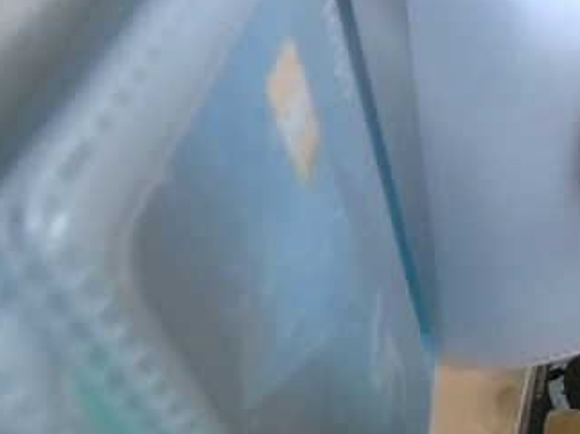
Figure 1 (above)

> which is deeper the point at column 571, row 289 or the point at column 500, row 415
The point at column 500, row 415.
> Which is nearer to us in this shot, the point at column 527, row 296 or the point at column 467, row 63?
The point at column 467, row 63.
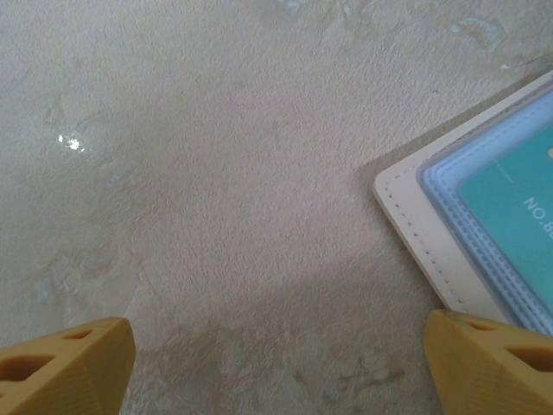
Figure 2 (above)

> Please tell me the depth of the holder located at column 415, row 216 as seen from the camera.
9.8 cm.
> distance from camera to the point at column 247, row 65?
11.2 cm.
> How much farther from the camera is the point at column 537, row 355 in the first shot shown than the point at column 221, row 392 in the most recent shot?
2.9 cm.
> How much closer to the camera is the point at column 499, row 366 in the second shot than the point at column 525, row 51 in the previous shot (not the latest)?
3.9 cm.
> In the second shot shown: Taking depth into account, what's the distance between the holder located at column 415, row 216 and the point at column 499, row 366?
4.5 cm.
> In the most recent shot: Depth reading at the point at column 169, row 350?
10.6 cm.
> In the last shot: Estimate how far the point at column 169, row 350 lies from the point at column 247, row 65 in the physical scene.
9.6 cm.
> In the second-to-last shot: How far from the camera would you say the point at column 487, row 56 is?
10.3 cm.
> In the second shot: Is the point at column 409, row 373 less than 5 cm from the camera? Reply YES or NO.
NO.
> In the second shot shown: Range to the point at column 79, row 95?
12.1 cm.
